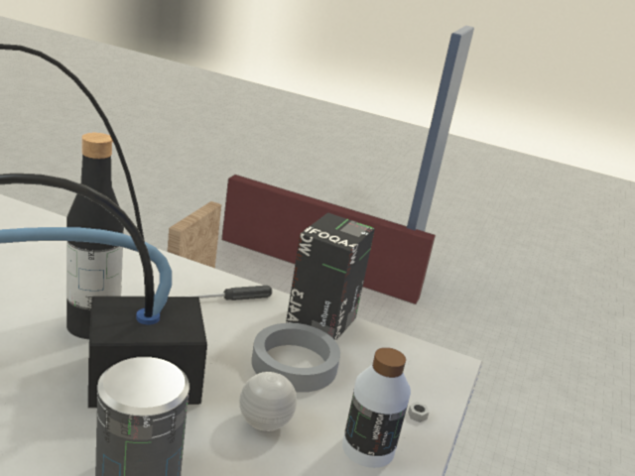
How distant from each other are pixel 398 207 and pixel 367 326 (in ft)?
9.476

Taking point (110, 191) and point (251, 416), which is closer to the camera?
point (251, 416)

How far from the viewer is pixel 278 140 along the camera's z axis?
4.454 meters

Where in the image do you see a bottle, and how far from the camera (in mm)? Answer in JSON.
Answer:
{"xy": [89, 258], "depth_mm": 774}

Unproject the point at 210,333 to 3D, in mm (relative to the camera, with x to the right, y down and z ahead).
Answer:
(-128, 115, 867)

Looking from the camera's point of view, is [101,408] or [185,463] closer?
[101,408]

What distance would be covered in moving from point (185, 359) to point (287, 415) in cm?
11.5

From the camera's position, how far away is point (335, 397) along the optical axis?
31.35 inches

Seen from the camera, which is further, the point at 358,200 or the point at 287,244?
the point at 358,200

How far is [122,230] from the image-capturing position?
2.593 feet

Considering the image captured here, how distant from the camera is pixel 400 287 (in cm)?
290.5

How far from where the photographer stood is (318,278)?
2.804 ft

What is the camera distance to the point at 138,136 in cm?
414.0

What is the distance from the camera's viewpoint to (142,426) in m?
0.576

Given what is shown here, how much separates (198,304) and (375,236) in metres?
2.121

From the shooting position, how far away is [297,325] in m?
0.867

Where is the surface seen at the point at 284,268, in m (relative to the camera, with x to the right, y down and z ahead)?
(-0.138, 0.126, 3.015)

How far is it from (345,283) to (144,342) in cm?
25.4
